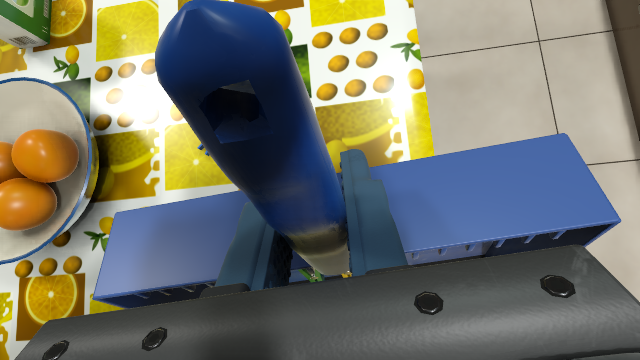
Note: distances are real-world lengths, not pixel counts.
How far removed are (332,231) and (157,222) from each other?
120mm

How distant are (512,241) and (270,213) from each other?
0.22 meters

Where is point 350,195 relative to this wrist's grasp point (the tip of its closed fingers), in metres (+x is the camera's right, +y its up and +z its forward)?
(0.011, -0.008, -0.038)

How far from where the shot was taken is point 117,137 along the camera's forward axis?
51.8 cm

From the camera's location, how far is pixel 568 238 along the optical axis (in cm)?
17.4

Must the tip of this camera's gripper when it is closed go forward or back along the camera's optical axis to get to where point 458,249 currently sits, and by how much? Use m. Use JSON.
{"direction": "forward", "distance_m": 0.134}

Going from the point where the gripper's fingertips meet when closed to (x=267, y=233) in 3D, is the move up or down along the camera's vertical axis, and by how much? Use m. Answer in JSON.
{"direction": "down", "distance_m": 0.019}

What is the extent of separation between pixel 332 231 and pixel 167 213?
0.12 meters

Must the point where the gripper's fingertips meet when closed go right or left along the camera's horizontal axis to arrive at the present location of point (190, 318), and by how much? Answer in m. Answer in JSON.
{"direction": "left", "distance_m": 0.024}

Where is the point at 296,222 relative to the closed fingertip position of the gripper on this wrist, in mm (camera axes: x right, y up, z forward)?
(-5, -13, -66)

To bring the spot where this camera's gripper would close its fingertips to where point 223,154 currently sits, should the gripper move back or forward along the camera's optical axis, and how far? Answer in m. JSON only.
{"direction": "back", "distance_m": 0.094}

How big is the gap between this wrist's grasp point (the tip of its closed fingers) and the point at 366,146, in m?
0.32

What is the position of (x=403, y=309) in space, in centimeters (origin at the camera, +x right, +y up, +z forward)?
(1.4, -2.2, 5.7)

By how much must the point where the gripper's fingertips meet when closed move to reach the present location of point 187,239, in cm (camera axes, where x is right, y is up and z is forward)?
(-6.7, -3.3, 1.9)

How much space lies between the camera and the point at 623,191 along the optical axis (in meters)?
1.09

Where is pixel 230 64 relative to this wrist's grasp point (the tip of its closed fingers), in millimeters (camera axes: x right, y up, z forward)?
(-11, 13, -108)

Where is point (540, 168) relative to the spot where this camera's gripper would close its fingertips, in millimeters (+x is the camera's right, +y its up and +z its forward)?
(104, 3, 3)

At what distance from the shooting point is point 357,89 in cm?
47.7

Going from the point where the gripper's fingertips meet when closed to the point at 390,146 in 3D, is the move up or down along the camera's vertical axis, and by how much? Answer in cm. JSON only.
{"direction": "up", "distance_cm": 4.4}

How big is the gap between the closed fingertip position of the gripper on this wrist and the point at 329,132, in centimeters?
32.7
